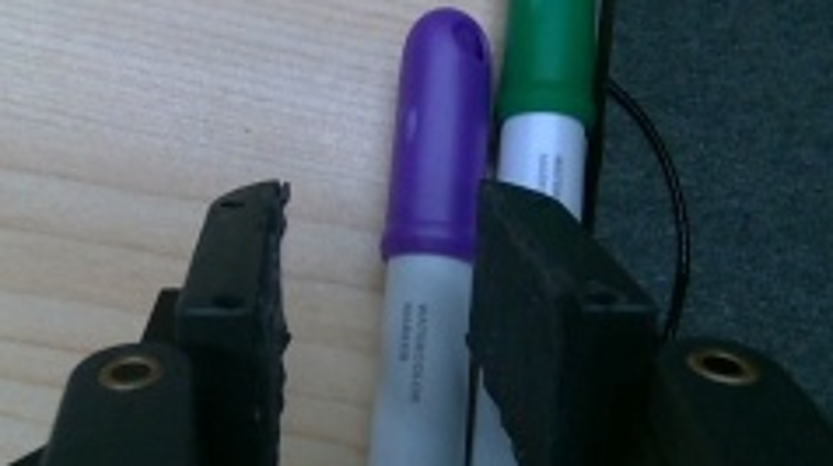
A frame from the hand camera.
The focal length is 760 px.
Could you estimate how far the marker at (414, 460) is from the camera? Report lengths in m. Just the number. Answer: 0.112
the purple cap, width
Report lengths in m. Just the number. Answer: 0.015
